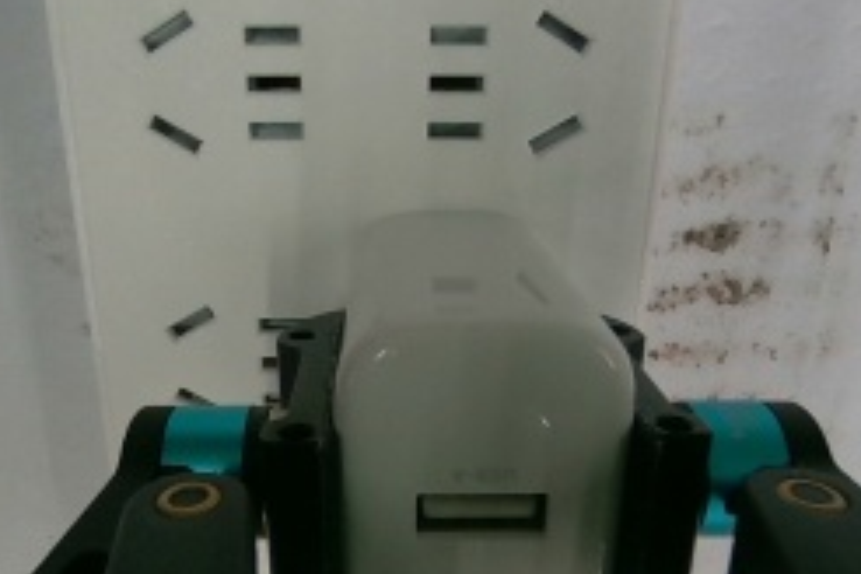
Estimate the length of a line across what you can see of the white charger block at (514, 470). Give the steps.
True size ≈ 2.8 cm
Endpoints: (344, 470), (617, 470)
Size in the image = 617 − 344 = 273 px
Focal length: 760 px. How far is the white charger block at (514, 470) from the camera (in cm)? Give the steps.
Distance from the camera = focal length × true size / size in the image = 760 × 2.8 / 273 = 7.8 cm
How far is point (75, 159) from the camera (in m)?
0.110
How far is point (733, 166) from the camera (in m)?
0.137
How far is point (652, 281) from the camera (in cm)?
14.5
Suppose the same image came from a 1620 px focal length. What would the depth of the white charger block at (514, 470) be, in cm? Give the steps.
Distance from the camera = focal length × true size / size in the image = 1620 × 2.8 / 273 = 16.6 cm
